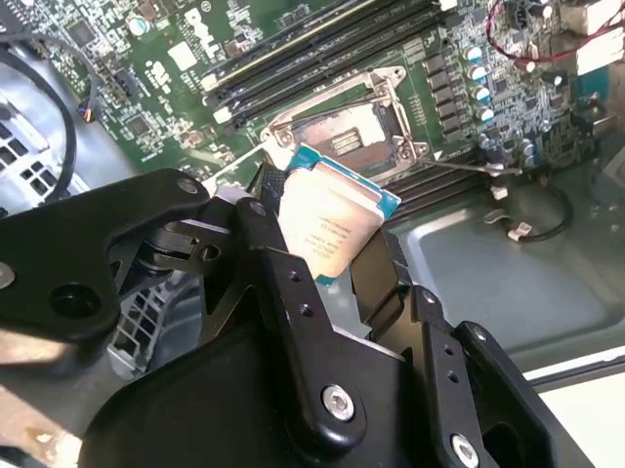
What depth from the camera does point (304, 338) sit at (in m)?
0.07

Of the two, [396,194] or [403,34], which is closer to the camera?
[403,34]

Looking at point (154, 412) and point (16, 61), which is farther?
point (16, 61)

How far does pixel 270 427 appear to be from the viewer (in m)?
0.06

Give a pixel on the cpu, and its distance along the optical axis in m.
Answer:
(332, 220), 0.147 m

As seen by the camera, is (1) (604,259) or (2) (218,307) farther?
(1) (604,259)

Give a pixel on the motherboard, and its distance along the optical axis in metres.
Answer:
(146,107), 0.250 metres

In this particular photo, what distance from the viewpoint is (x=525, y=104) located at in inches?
10.05

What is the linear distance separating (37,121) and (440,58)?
276 millimetres

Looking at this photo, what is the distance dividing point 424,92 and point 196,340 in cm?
26.4

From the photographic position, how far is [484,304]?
23.7 cm

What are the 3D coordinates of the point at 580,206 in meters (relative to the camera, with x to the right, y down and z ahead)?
(0.178, -0.018, 0.253)

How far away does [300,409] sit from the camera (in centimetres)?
6.0

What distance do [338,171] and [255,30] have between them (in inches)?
5.45

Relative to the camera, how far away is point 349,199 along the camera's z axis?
0.467 feet

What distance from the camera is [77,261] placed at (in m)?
0.07

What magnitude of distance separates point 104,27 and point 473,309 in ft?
0.91

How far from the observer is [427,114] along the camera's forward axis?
10.13 inches

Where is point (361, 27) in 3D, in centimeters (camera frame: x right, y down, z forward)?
(2.9, -12.0, 22.4)
